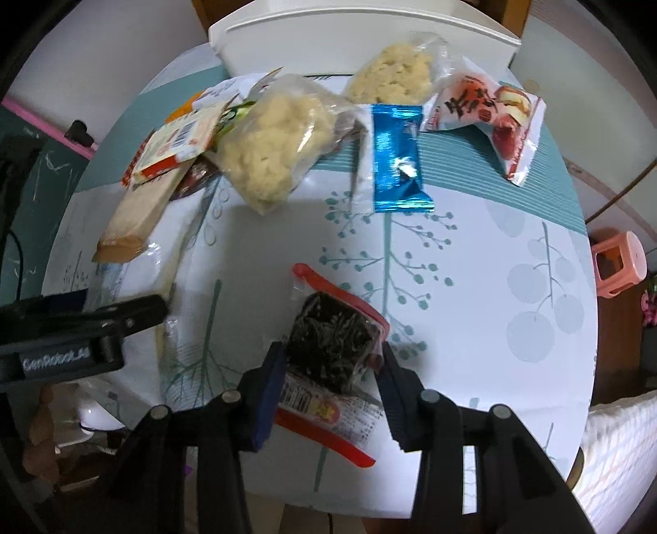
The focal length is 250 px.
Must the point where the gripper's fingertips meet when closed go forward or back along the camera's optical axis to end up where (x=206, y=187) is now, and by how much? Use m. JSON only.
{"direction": "forward", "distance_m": 0.037}

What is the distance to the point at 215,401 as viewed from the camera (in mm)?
70

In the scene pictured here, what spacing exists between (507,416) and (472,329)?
0.239 feet

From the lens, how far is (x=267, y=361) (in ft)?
0.321

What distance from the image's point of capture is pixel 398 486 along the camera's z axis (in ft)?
0.347

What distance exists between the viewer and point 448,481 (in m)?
0.040

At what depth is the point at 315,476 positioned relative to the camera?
4.40 inches

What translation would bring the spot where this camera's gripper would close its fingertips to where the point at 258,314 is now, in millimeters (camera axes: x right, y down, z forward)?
(-41, -19, 9)

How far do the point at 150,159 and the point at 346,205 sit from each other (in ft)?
0.465

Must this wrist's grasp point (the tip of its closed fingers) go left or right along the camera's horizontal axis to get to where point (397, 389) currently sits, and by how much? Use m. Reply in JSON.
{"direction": "right", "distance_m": 0.023}

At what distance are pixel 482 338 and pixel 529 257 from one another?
0.069m

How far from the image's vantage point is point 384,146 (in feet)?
0.434

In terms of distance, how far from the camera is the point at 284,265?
0.144 meters

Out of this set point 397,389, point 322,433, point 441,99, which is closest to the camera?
point 397,389

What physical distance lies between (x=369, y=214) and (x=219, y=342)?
0.118 metres

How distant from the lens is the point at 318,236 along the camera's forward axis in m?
0.146

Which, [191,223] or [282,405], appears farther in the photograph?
[191,223]

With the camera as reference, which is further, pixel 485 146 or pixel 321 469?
pixel 485 146

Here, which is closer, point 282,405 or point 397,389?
point 397,389

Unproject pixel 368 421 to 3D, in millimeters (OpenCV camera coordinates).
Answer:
(20, 71, 114)

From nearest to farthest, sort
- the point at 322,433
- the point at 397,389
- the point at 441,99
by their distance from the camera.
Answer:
the point at 397,389 → the point at 322,433 → the point at 441,99

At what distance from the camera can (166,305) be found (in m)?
0.135

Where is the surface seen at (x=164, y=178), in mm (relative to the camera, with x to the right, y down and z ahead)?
(-109, -69, 130)

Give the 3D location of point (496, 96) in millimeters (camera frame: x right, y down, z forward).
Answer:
(119, -133, 111)

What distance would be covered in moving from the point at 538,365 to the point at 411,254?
113mm

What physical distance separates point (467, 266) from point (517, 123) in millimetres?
112

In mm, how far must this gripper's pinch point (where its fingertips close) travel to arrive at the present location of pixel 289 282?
45
